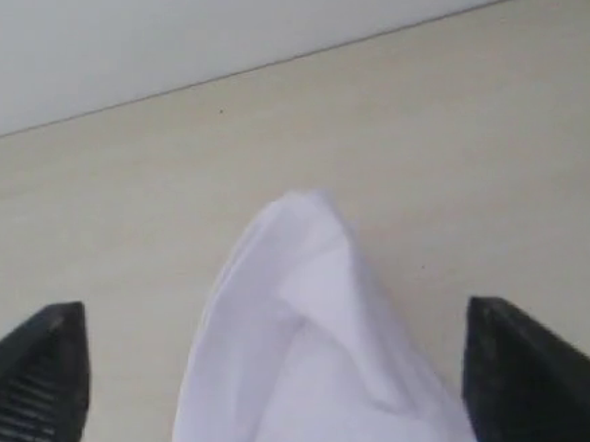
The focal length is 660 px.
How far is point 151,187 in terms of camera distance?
29.6 centimetres

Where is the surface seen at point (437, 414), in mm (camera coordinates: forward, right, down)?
(230, 47, 64)

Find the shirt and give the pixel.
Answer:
[313, 390]

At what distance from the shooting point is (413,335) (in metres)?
0.24

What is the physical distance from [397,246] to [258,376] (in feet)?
0.24

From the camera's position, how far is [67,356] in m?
0.11

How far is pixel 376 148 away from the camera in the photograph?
0.931 feet

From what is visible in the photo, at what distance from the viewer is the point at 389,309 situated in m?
0.25

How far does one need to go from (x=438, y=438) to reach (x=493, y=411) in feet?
0.41

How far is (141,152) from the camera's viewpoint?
0.31m

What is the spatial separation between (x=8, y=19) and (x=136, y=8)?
0.209 ft

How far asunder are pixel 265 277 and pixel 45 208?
116 millimetres

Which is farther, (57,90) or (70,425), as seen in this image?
(57,90)

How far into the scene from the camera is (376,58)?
1.008 feet

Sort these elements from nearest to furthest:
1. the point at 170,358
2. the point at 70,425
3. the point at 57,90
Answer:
the point at 70,425 → the point at 170,358 → the point at 57,90

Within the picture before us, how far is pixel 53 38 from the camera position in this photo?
0.33 metres

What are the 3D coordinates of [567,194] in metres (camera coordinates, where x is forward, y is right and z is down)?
(0.260, 0.105, -0.011)

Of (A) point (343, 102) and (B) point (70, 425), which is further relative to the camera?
(A) point (343, 102)
